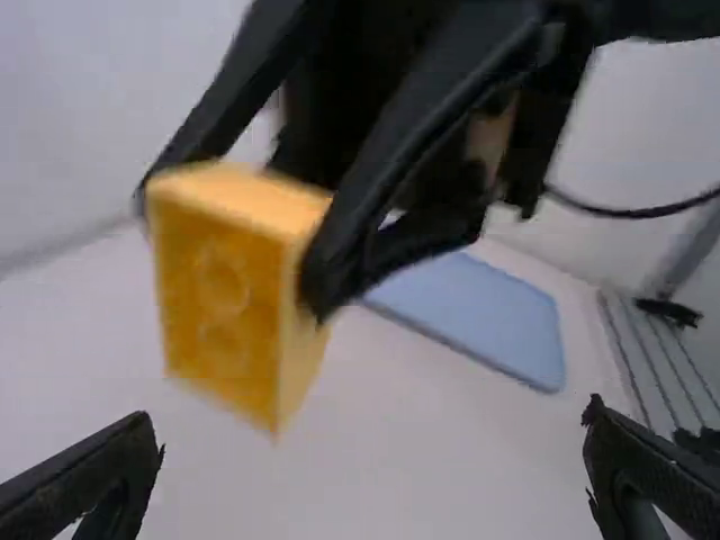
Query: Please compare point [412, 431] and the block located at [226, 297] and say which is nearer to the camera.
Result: Checking point [412, 431] against the block located at [226, 297], the one with less depth is the block located at [226, 297].
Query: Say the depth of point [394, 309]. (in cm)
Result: The distance between the lens and point [394, 309] is 57.1 cm.
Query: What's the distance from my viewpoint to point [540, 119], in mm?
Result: The range from the camera to point [540, 119] is 129 mm.
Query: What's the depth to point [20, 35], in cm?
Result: Point [20, 35] appears at a camera distance of 35.6 cm.
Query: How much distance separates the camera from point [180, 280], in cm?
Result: In camera coordinates, point [180, 280] has a depth of 8.0 cm.
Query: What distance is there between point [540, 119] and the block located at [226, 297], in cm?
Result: Straight-line distance, point [540, 119] to the block located at [226, 297]: 10.5 cm.
